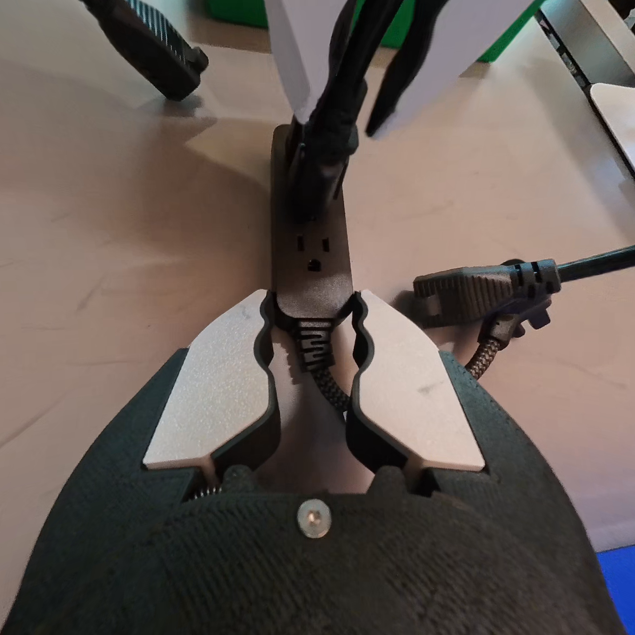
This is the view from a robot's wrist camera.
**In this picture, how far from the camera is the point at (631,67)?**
The depth is 355mm.

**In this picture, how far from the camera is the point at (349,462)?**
The depth is 142mm.

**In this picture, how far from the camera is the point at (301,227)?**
The depth is 149mm.

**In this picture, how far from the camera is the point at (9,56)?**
The depth is 165mm.

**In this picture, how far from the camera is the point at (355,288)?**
The depth is 173mm.

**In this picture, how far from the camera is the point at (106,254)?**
The depth is 145mm.

